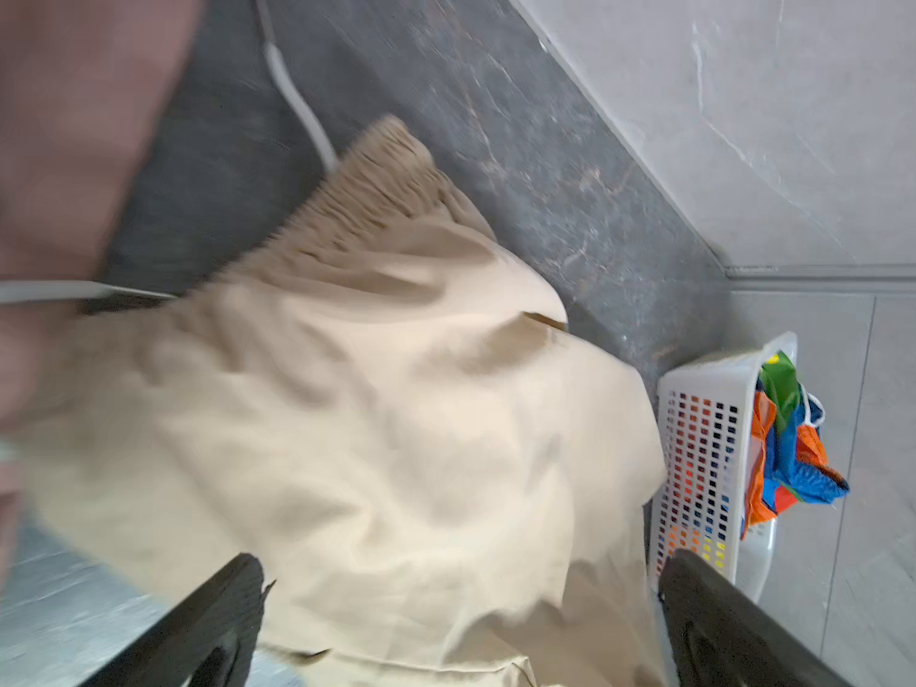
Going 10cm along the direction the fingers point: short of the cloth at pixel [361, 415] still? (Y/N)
N
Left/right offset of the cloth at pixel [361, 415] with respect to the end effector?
Roughly 4.3cm left for the cloth at pixel [361, 415].
